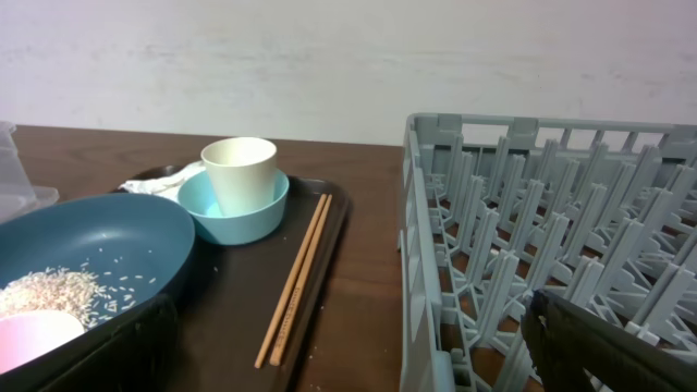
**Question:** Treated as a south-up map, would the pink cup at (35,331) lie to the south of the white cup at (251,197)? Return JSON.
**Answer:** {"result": "no"}

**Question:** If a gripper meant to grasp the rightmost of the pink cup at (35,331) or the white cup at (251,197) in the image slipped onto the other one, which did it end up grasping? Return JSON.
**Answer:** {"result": "the pink cup"}

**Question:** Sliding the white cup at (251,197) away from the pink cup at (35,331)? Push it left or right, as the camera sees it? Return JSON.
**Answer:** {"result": "right"}

